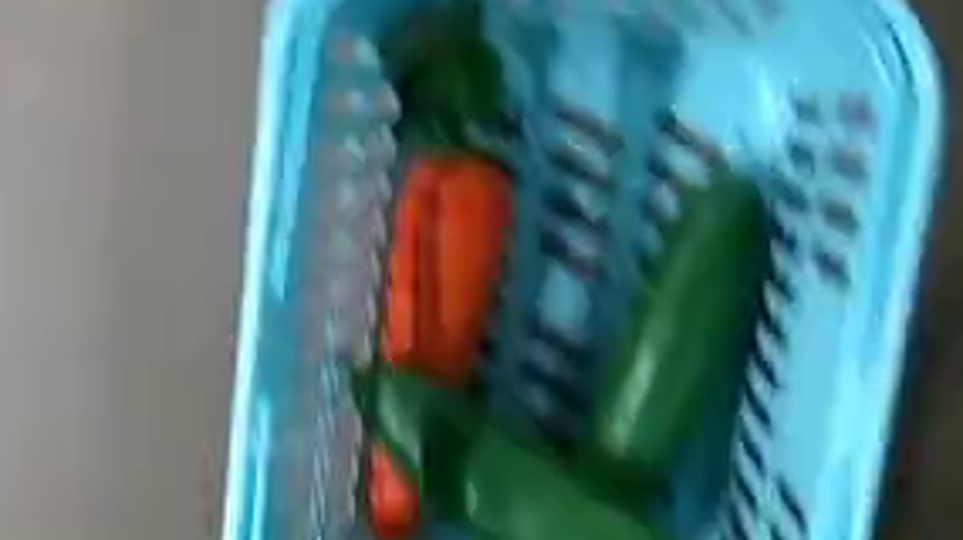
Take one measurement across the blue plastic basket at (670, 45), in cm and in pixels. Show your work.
Actual span ~ 19.9 cm
Opposite edges: (240, 324), (889, 396)
Apparent span = sqrt((889 - 240)**2 + (396 - 324)**2) = 653 px
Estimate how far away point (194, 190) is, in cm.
54.7
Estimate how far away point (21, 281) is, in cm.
55.7
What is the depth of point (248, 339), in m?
0.400
